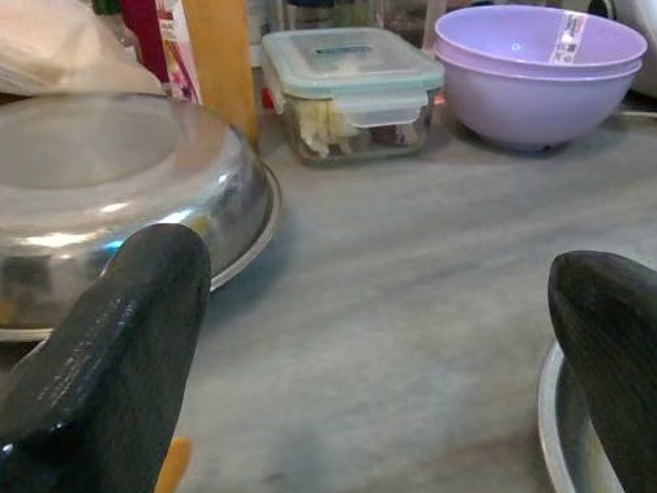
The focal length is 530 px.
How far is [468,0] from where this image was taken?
447 millimetres

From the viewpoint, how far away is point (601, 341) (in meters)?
0.082

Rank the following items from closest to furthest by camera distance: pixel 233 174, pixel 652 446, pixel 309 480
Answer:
pixel 652 446, pixel 309 480, pixel 233 174

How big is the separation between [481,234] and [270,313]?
0.416ft

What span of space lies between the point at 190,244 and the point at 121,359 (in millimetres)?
31

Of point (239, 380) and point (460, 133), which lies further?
point (460, 133)

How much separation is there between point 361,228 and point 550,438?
0.168 metres

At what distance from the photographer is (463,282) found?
0.255 meters

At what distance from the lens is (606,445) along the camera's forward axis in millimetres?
83

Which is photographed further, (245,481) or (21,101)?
(21,101)

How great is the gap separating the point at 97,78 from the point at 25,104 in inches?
1.66

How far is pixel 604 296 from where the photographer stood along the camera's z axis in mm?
81

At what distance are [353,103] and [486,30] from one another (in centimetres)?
16.3

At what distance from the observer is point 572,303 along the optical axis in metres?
0.092

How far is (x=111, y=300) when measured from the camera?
7.1 cm

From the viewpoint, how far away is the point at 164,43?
31.5 centimetres

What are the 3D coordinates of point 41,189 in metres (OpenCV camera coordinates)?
(-0.116, -0.023, 0.219)

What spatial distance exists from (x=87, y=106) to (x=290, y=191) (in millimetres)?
121

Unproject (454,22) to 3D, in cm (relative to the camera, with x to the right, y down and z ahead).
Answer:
(9.5, -16.9, 39.2)

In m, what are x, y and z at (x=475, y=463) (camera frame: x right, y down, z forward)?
(0.048, 0.071, 0.174)

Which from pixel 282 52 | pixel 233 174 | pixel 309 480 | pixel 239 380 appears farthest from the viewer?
pixel 282 52

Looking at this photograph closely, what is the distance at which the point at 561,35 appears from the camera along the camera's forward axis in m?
0.406

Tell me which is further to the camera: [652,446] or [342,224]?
[342,224]
